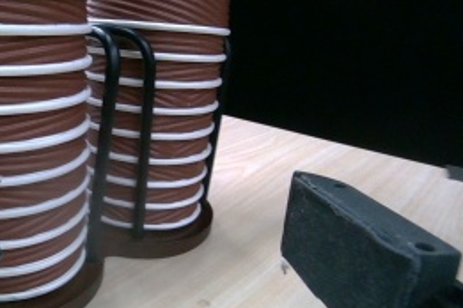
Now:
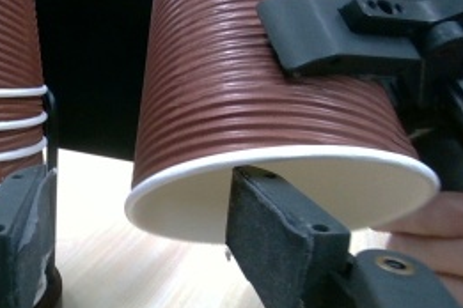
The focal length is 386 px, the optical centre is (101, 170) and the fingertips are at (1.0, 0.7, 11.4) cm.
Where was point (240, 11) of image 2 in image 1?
out of view
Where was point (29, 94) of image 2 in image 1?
[218, 32]
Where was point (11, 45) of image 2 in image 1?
out of view
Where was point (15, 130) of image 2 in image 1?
[203, 63]
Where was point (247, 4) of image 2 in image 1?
out of view
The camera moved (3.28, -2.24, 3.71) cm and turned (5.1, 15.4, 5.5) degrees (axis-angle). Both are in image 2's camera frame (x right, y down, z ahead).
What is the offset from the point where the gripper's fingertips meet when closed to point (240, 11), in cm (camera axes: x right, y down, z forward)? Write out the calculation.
Match in image 1: out of view, so can't triangulate
Depth by eye ≈ 13.1 cm
Right of the camera = (x − centre x) × depth / focal length = (240 − 101) × 13.1 / 386 = 4.7 cm
Down from the camera = (y − centre y) × depth / focal length = (11 − 170) × 13.1 / 386 = -5.4 cm
From the fingertips = (right, down, depth) − fingertips = (4.7, -5.4, 13.1) − (1.0, 0.7, 11.4) = (3.7, -6.1, 1.7) cm
Between the fingers? no
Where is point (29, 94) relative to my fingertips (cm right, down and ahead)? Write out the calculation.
Match in image 1: (218, 32)
Lens distortion: small
Without the rotation = (218, 32) rotated by (-5.1, -15.4, -5.5) degrees = (98, 69)
Disparity in x = 98 − 29 = 69 px
Pixels from centre = 98 − 101 = -3 px
Depth = (focal length × move right − pixels from centre × move ahead) / disparity = (386 × 3.28 − (-3) × 3.71) / 69 = (1266.08 − (-11.13)) / 69 = 1277.21 / 69 = 18.5 cm
Right of the camera = (x − centre x) × depth / focal length = (29 − 101) × 18.5 / 386 = -3.5 cm
Down from the camera = (y − centre y) × depth / focal length = (94 − 170) × 18.5 / 386 = -3.6 cm
From the fingertips = (right, down, depth) − fingertips = (-3.5, -3.6, 18.5) − (1.0, 0.7, 11.4) = (-4.5, -4.3, 7.1) cm
Between the fingers? no
